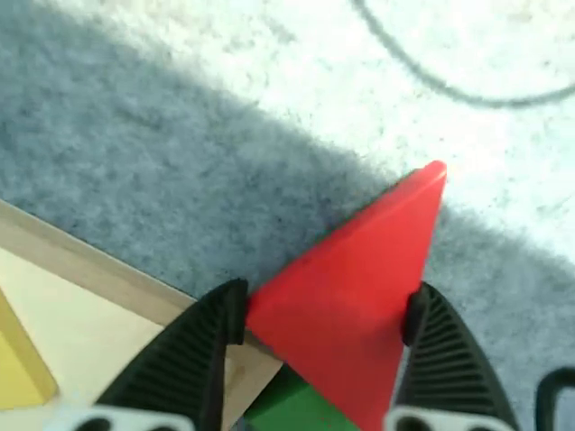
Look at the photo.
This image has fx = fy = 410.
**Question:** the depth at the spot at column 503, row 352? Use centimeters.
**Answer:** 14.4 cm

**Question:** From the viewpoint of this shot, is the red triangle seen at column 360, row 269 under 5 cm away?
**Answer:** no

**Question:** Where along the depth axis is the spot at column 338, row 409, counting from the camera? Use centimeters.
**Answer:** 14.2 cm

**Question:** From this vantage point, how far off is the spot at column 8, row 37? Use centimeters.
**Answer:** 10.8 cm

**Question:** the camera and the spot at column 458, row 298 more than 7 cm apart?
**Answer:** yes

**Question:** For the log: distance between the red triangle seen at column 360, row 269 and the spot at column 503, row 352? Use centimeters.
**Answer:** 7.3 cm

